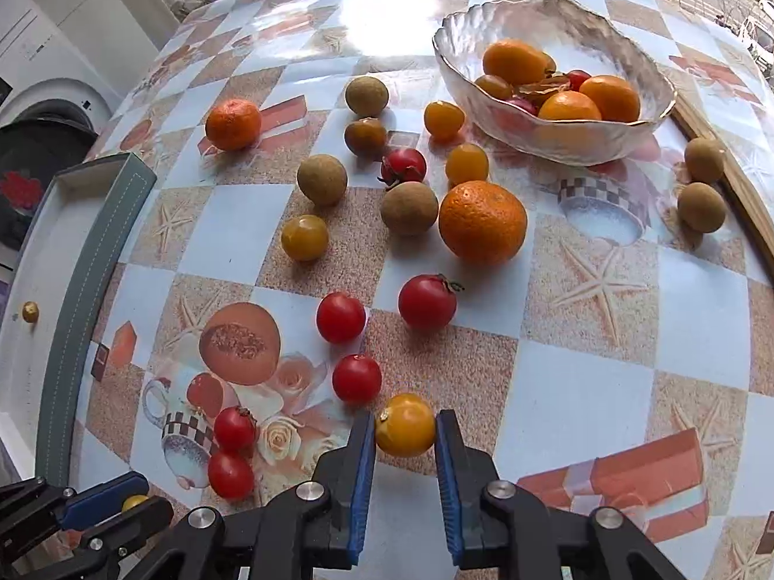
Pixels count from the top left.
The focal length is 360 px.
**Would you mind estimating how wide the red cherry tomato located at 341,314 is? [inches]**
0.8 inches

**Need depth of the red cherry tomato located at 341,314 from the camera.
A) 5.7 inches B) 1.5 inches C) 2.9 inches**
A) 5.7 inches

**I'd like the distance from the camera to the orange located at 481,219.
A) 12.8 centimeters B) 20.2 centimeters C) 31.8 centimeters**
A) 12.8 centimeters

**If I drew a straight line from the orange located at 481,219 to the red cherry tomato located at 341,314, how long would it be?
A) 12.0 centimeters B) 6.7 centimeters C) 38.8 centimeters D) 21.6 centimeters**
B) 6.7 centimeters

